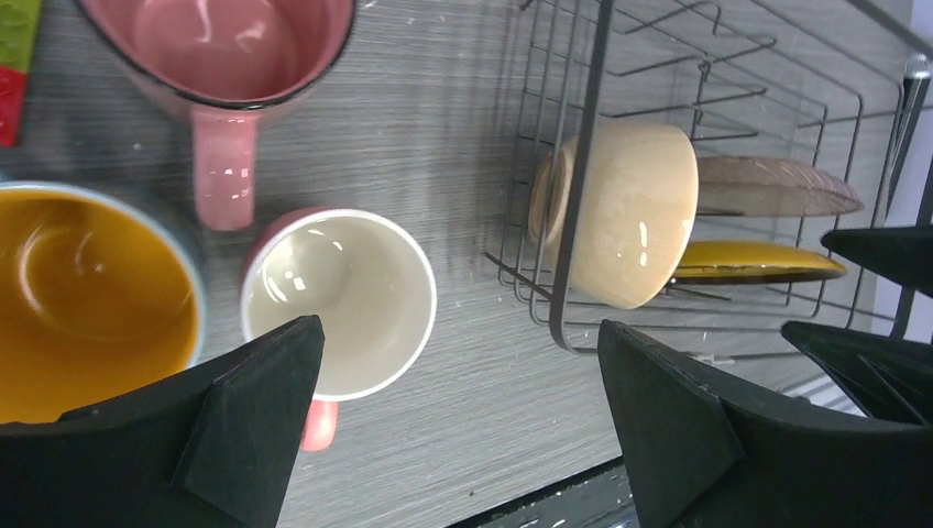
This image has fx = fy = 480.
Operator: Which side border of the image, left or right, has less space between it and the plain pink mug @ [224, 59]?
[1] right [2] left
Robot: 2
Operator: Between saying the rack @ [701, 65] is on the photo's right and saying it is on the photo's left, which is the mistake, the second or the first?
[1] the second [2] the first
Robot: 1
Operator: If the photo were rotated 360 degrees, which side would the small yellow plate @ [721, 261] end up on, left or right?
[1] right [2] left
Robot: 1
